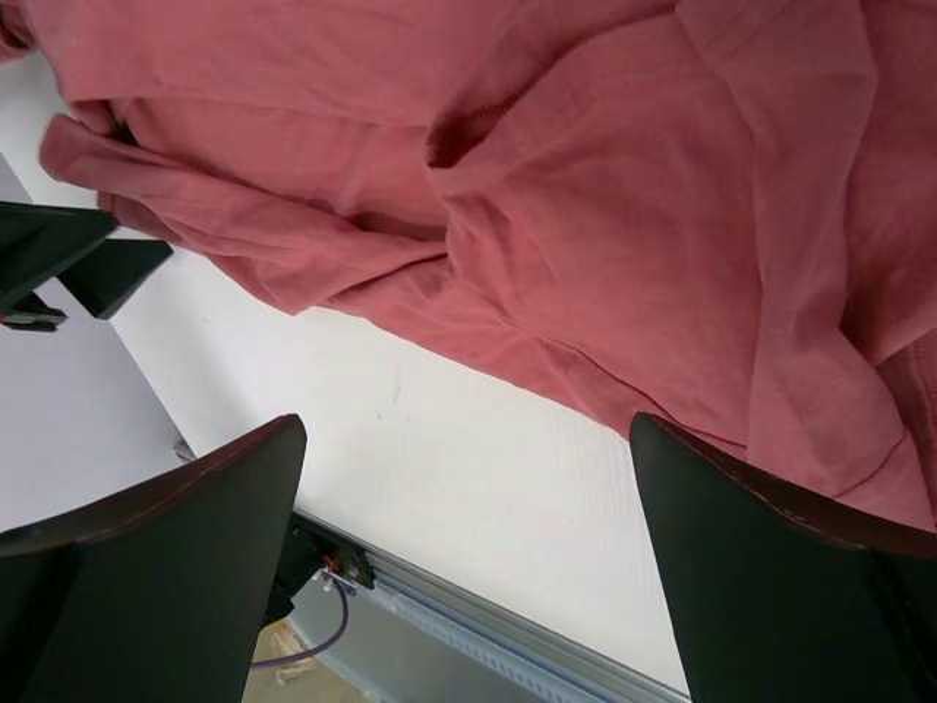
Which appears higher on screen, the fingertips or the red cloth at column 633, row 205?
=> The red cloth at column 633, row 205
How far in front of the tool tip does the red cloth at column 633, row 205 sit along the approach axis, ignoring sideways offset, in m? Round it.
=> About 0.09 m
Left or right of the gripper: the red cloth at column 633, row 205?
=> Right
